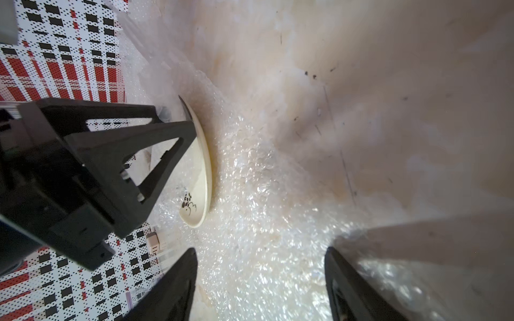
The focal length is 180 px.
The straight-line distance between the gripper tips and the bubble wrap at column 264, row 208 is 2 in.
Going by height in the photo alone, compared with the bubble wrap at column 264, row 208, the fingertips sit lower.
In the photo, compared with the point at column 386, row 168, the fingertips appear lower.
